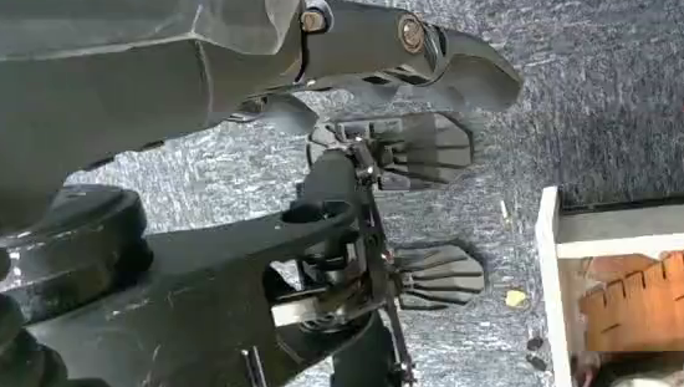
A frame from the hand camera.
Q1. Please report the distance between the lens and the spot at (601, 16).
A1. 67.8 centimetres

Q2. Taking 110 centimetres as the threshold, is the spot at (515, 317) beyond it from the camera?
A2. No

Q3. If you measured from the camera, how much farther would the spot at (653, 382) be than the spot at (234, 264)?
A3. 35.9 centimetres

